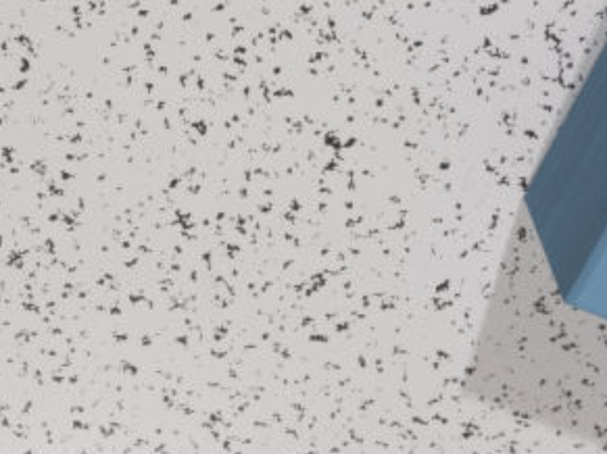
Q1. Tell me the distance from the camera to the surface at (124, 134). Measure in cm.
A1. Somewhere near 24.7 centimeters.

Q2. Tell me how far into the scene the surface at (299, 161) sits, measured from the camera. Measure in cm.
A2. About 25.0 centimeters.

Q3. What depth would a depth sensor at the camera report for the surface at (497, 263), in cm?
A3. About 25.8 centimeters from the camera.

